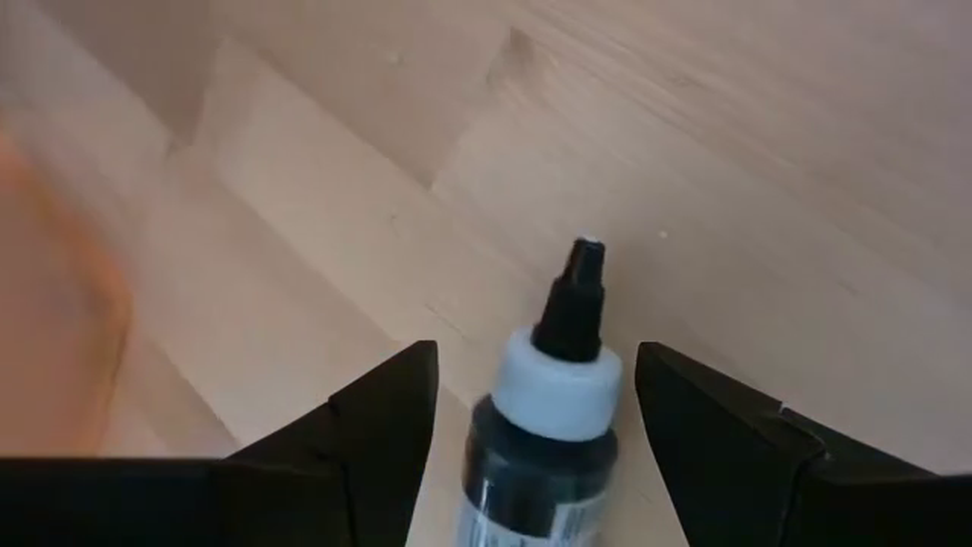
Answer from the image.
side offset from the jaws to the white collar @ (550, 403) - Right by 0.3cm
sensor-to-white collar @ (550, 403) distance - 10.4cm
